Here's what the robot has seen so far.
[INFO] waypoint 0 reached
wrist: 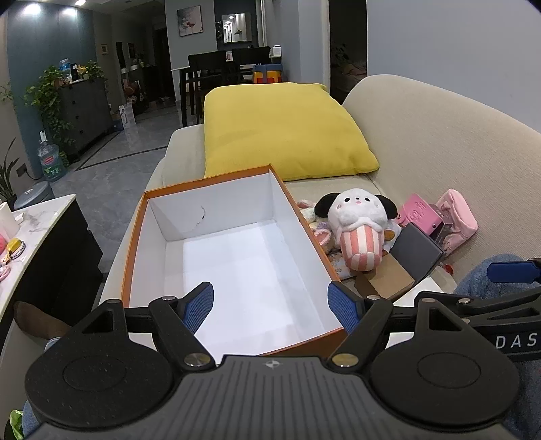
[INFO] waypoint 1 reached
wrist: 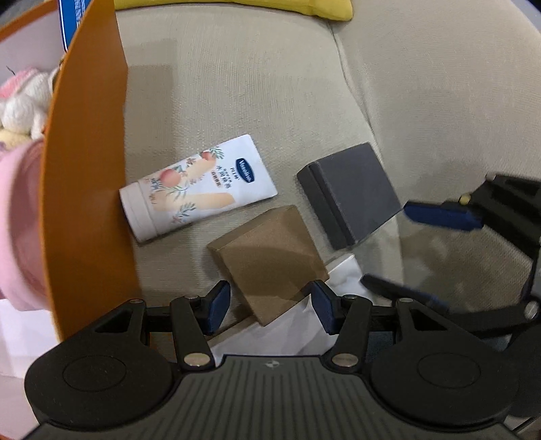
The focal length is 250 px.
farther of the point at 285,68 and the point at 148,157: The point at 285,68.
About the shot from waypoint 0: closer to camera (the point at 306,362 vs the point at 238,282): The point at 306,362.
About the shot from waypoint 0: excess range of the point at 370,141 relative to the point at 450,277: 26.8 cm.
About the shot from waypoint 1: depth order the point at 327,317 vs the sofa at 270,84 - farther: The sofa at 270,84.
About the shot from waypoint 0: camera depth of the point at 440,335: 6.6 cm.
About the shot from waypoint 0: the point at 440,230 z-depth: 35.4 cm.
